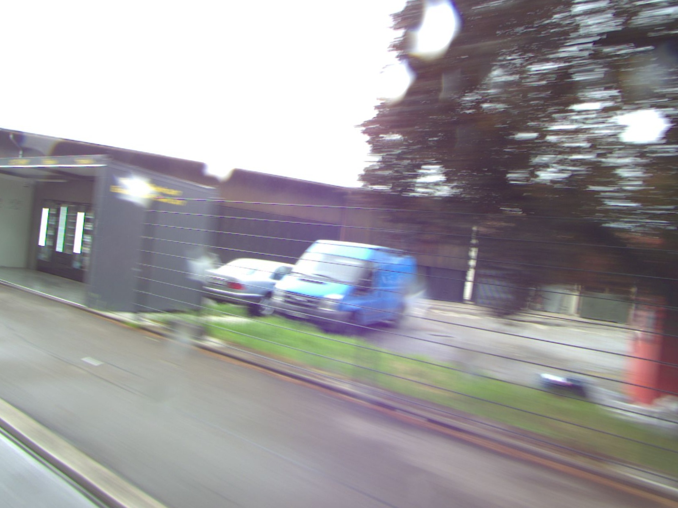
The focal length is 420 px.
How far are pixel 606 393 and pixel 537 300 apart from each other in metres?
5.26

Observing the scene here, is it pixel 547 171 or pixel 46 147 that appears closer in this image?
pixel 547 171

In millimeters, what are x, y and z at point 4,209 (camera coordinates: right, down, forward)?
(-8742, -1125, 10832)

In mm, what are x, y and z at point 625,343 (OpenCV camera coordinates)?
(12278, 3709, 18021)

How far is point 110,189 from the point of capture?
23.3ft

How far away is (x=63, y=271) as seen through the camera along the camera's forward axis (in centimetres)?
1036

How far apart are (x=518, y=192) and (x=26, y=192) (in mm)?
12183

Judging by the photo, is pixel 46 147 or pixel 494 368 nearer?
pixel 494 368

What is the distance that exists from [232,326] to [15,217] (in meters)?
7.79

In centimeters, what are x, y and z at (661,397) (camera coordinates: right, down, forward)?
(473, 203, 615)

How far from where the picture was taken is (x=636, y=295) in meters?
5.61

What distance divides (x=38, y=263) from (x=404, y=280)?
408 inches

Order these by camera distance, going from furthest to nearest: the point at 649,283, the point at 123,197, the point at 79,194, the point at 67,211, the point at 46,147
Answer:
the point at 46,147 > the point at 67,211 > the point at 79,194 > the point at 123,197 > the point at 649,283

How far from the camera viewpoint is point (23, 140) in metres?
22.2

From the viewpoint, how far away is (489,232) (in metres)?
5.10

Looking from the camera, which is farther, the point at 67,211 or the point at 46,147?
the point at 46,147

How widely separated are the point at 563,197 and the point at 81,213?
1038 centimetres

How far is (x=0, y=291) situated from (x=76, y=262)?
15.7ft

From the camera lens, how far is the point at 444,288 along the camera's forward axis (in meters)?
28.0

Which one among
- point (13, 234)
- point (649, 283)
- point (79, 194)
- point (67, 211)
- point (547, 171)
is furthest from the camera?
point (67, 211)

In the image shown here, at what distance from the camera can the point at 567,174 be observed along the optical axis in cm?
454

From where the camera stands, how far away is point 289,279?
33.1 ft

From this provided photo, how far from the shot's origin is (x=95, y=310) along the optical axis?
6858 mm
